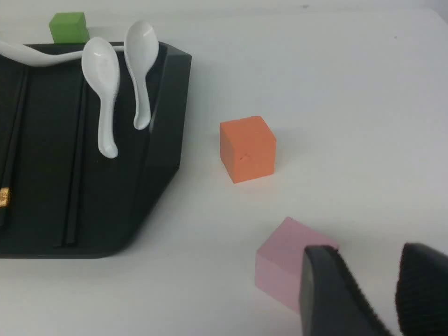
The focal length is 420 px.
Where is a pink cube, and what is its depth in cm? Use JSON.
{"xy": [285, 265], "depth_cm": 23.8}
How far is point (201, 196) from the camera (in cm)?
33.1
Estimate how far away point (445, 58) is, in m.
0.435
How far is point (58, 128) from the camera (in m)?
0.394
